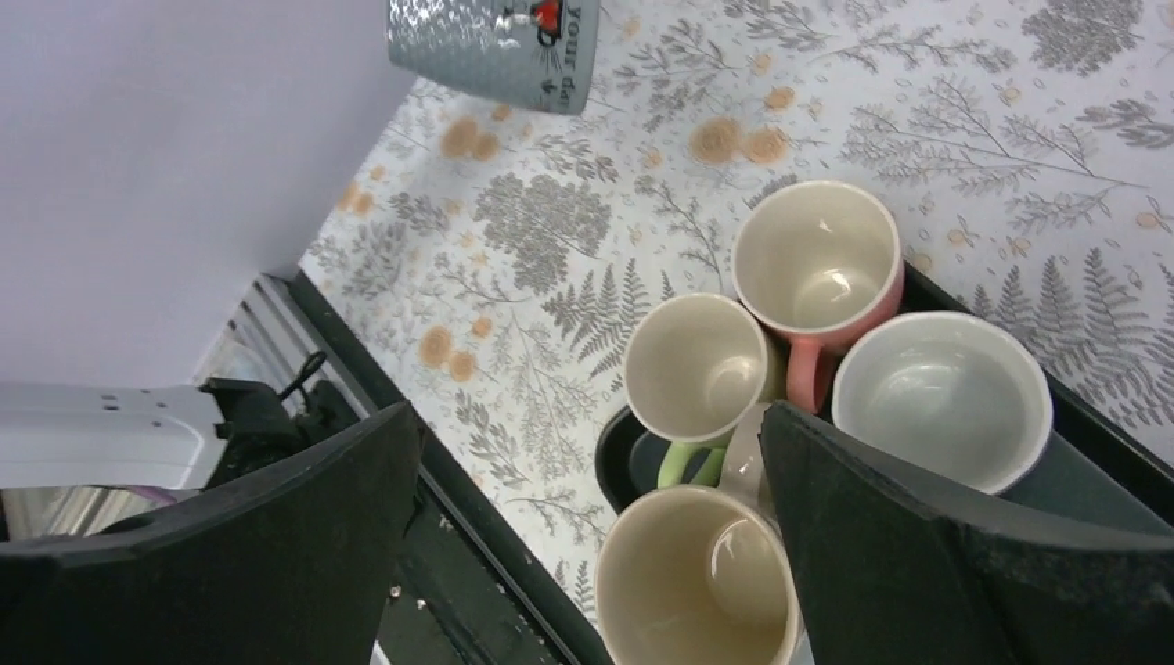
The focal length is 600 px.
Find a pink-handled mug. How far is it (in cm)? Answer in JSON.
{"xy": [817, 245], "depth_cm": 35.8}
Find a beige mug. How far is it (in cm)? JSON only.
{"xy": [695, 582], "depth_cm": 31.2}
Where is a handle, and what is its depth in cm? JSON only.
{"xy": [809, 366], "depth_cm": 29.9}
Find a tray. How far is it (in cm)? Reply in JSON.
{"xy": [1098, 481], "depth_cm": 30.2}
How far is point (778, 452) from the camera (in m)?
0.134
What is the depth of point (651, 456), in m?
0.424
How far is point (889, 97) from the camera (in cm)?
40.4
